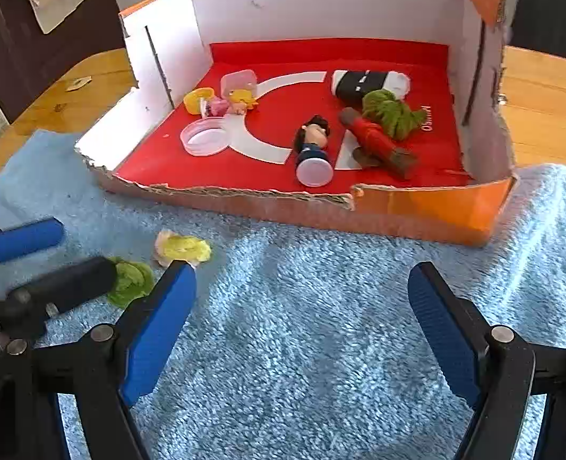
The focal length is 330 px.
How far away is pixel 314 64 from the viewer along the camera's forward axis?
297 mm

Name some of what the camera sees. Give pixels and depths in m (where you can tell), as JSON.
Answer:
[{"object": "clear lid", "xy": [205, 138]}, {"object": "black-and-white roll", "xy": [369, 82], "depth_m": 0.232}, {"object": "pink doll", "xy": [231, 101], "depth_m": 0.254}]

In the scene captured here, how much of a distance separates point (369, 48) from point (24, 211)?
0.372 meters

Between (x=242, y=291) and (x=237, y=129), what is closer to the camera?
(x=242, y=291)

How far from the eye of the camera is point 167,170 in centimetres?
23.3

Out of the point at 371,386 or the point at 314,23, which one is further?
the point at 314,23

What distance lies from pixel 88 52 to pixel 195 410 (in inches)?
62.96

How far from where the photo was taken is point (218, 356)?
15.2 centimetres

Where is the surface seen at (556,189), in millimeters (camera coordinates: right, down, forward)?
(171, -18, 152)

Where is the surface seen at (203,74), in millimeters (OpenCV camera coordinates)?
(-90, -169, 325)

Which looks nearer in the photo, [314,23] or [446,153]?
[446,153]

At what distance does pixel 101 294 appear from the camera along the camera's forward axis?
0.129m

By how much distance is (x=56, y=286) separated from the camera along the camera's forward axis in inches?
4.28

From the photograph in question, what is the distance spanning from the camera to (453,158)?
0.191 meters

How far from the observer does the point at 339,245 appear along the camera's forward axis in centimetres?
17.7

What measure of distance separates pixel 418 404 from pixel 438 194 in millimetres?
92

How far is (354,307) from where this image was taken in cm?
15.5

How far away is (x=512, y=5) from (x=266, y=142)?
1.278 metres
